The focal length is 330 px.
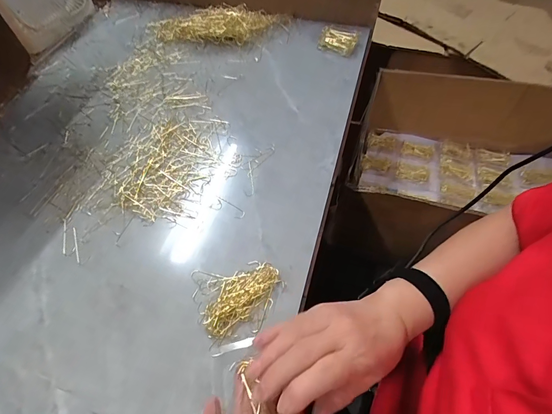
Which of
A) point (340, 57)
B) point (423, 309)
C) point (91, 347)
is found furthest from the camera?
point (340, 57)

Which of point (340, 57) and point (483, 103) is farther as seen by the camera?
point (483, 103)

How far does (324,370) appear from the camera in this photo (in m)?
0.241

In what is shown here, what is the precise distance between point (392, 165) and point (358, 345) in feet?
1.893

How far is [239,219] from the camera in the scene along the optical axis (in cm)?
41.9

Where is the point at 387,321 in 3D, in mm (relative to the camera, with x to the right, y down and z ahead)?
(100, 102, 294)

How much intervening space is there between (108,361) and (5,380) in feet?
0.328

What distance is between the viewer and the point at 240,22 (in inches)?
24.83

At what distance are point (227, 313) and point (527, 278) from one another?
0.264 metres

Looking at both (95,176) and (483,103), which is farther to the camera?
(483,103)

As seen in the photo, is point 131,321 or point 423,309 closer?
point 423,309

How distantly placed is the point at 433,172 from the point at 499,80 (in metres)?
0.215

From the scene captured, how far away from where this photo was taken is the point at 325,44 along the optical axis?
24.50 inches

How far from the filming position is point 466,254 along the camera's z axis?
0.348 metres

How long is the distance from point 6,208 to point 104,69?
32.3 centimetres

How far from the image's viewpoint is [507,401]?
0.206 m

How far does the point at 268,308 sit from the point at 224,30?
52.8 centimetres

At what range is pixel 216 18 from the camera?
631 mm

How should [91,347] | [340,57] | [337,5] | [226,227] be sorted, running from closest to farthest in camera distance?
[91,347], [226,227], [340,57], [337,5]

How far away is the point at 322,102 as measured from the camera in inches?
20.83

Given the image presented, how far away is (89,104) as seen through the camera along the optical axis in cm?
57.1

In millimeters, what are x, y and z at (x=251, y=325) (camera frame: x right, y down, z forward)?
(-26, 124, 344)

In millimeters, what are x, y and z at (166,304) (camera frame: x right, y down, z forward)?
(-120, 107, 360)
